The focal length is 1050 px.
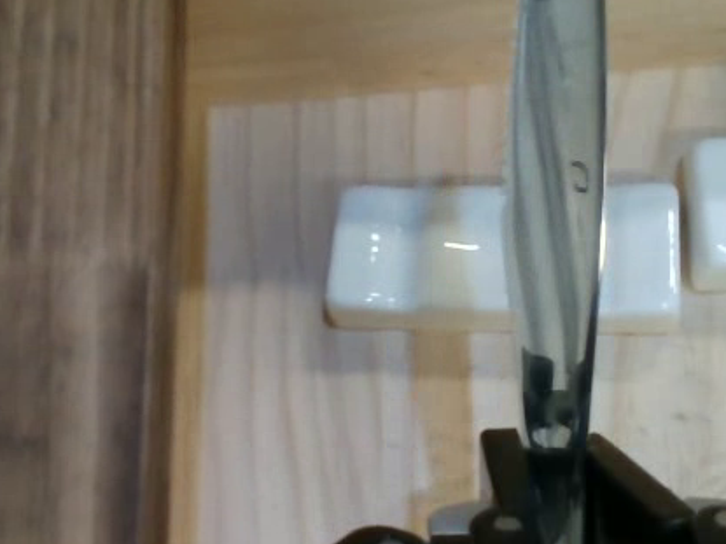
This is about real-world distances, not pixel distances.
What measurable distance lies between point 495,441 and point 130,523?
0.09 m

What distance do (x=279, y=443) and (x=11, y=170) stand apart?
0.13 meters

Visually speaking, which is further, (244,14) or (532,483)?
(244,14)

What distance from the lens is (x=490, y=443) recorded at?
17.6 centimetres

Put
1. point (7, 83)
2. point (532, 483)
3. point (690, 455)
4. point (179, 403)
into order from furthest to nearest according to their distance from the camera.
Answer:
1. point (179, 403)
2. point (690, 455)
3. point (7, 83)
4. point (532, 483)

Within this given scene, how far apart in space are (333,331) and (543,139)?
0.18m

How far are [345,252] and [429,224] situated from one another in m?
0.03

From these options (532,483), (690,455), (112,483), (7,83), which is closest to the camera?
(532,483)

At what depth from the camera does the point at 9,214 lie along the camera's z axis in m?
0.25

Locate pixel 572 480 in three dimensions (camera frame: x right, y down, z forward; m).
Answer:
(0.034, 0.034, 0.173)

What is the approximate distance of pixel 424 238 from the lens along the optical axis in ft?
1.08

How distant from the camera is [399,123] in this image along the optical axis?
35.9 cm

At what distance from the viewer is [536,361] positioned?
177mm

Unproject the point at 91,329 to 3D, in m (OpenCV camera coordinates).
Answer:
(-0.061, 0.013, 0.240)

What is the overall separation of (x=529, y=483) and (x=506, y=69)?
0.22 meters

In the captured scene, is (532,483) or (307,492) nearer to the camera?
(532,483)

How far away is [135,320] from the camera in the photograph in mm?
239

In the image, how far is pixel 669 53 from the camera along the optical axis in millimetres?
342

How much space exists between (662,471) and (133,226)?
0.566 feet

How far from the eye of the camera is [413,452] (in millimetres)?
330

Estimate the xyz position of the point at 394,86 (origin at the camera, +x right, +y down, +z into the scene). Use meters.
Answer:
(0.011, -0.062, 0.357)

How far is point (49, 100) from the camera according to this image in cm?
25.7
